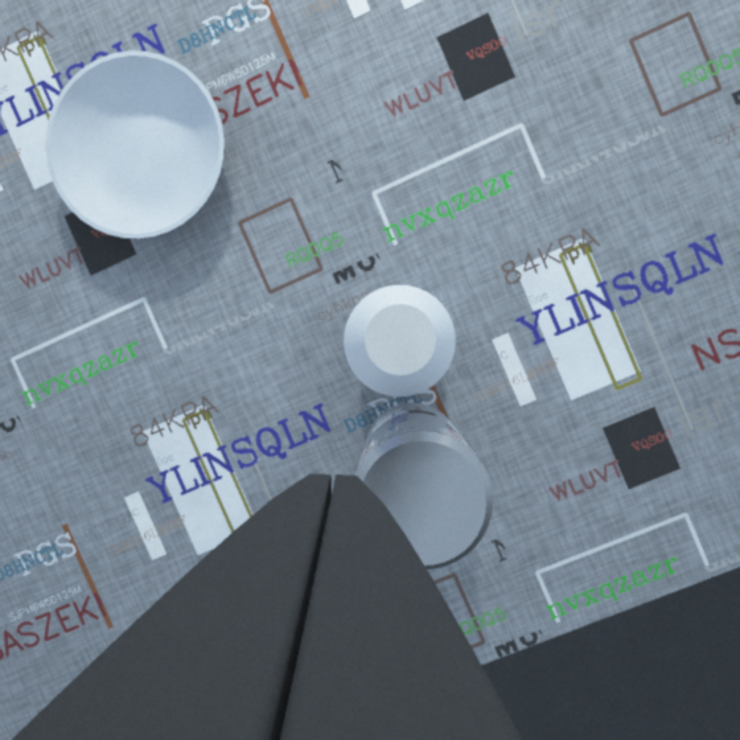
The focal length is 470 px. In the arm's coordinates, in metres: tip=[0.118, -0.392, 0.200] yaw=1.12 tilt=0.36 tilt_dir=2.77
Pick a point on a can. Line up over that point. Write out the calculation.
Can: pixel (428, 481)
Spot straight below the gripper: (374, 399)
Gap right in the picture ≈ 0.031 m
Gap up in the picture ≈ -0.023 m
Picture right, in the arm's axes = (cos(yaw), sin(yaw)) = (cos(1.12), sin(1.12)) = (0.436, 0.900)
Picture up, in the arm's axes = (-sin(yaw), cos(yaw)) = (-0.900, 0.436)
Move = gap right * picture right + gap up * picture up = 0.031 * (0.436, 0.900) + (-0.023) * (-0.900, 0.436) = (0.034, 0.018) m
Target = tip + move = (0.118, -0.392) + (0.034, 0.018) = (0.152, -0.374) m
Distance to move = sqrt(0.034^2 + 0.018^2) = 0.038 m
Lined up before moving (within 0.02 m)? 0.038 >= 0.02, so no
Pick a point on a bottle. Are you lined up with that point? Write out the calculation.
Bottle: pixel (399, 340)
Spot straight below the gripper: (374, 399)
Gap right in the picture ≈ 0.015 m
Gap up in the picture ≈ 0.041 m
Picture right, in the arm's axes = (cos(yaw), sin(yaw)) = (cos(1.12), sin(1.12)) = (0.436, 0.900)
Picture up, in the arm's axes = (-sin(yaw), cos(yaw)) = (-0.900, 0.436)
Move = gap right * picture right + gap up * picture up = 0.015 * (0.436, 0.900) + 0.041 * (-0.900, 0.436) = (-0.030, 0.031) m
Target = tip + move = (0.118, -0.392) + (-0.030, 0.031) = (0.088, -0.361) m
Distance to move = sqrt((-0.030)^2 + 0.031^2) = 0.043 m
Lined up (within 0.02 m)? 0.043 >= 0.02, so no
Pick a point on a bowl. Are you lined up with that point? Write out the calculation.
Bowl: pixel (135, 144)
Spot straight below the gripper: (374, 399)
Gap right in the picture ≈ -0.176 m
Gap up in the picture ≈ 0.176 m
Picture right, in the arm's axes = (cos(yaw), sin(yaw)) = (cos(1.12), sin(1.12)) = (0.436, 0.900)
Picture up, in the arm's axes = (-sin(yaw), cos(yaw)) = (-0.900, 0.436)
Move = gap right * picture right + gap up * picture up = -0.176 * (0.436, 0.900) + 0.176 * (-0.900, 0.436) = (-0.235, -0.082) m
Target = tip + move = (0.118, -0.392) + (-0.235, -0.082) = (-0.117, -0.474) m
Distance to move = sqrt((-0.235)^2 + (-0.082)^2) = 0.249 m
Lined up (within 0.02 m)? 0.249 >= 0.02, so no
